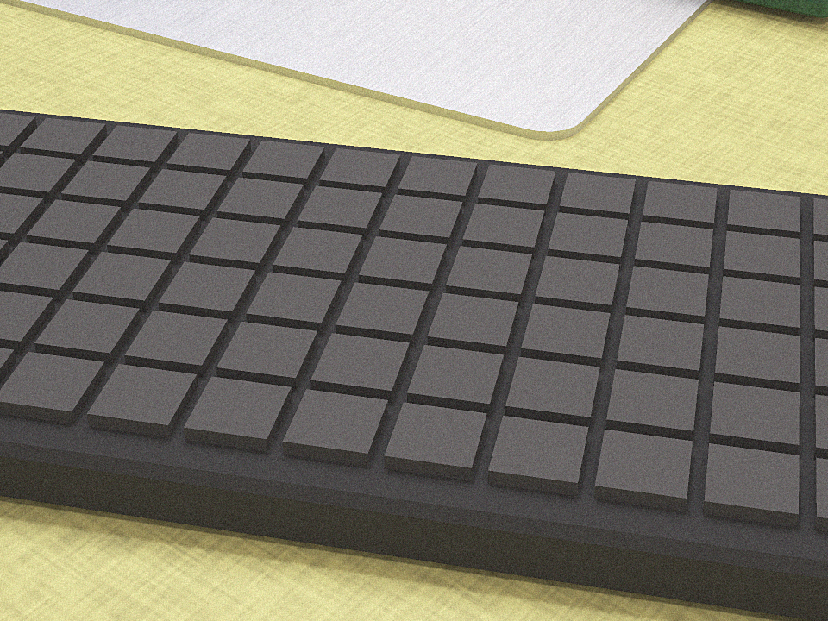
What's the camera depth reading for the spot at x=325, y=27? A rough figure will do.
46 cm
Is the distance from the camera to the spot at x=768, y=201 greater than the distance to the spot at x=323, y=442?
Yep
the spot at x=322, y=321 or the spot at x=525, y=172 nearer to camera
The spot at x=322, y=321
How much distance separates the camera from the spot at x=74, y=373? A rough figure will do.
29 cm
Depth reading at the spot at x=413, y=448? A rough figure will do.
27 cm
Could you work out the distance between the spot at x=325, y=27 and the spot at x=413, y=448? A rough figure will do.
22 cm
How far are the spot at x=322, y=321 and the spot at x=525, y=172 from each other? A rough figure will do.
8 cm
